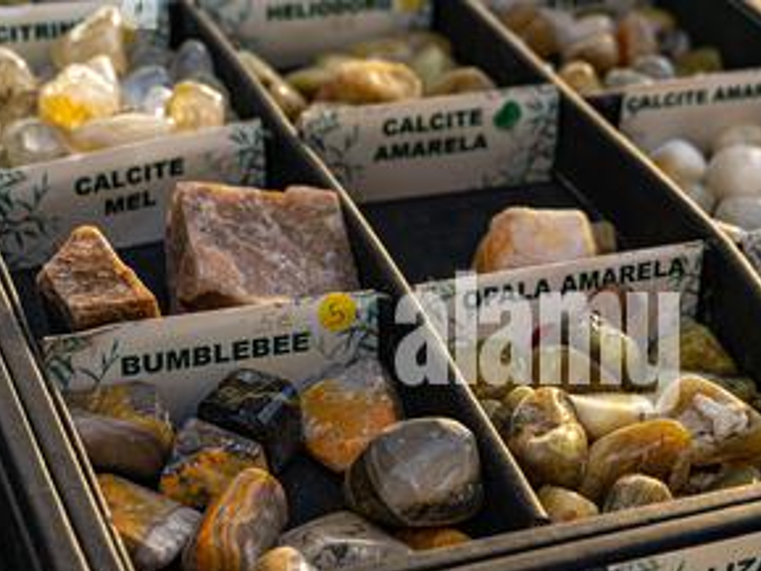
the brown stone near (254, 246) longest dimension - 0.044 metres
